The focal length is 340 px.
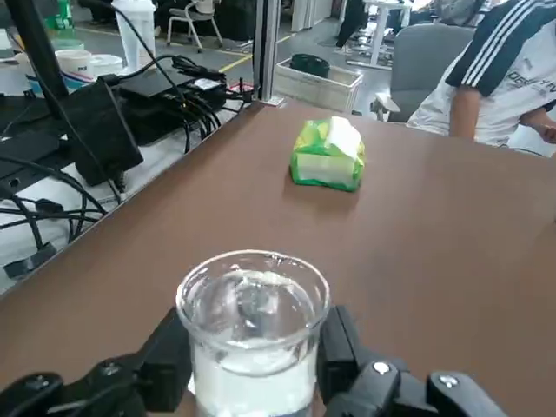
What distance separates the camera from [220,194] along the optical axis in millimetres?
478

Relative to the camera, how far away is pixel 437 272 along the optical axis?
390 mm

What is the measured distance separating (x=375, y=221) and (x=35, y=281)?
400 millimetres

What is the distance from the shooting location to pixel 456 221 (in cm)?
47.8

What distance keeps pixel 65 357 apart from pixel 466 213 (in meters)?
0.517

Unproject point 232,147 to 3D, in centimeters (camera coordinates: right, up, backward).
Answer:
(-8.6, 11.5, -59.8)

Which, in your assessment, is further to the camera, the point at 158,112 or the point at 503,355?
the point at 158,112

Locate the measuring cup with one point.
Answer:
(253,327)

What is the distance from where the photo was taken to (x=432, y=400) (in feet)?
0.302

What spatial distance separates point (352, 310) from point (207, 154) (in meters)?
0.363

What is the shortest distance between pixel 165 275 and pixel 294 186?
240 mm

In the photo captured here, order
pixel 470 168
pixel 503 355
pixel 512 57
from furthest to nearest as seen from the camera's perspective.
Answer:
1. pixel 512 57
2. pixel 470 168
3. pixel 503 355

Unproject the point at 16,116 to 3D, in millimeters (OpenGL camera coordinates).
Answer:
(-494, 178, -623)

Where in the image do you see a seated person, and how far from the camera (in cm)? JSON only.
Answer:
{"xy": [499, 69], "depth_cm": 96.1}

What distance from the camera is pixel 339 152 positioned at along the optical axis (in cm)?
47.7

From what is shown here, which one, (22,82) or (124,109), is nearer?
(124,109)

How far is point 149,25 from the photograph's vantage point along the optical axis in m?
0.772

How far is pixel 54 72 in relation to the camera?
54.9cm

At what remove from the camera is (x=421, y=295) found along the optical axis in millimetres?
360
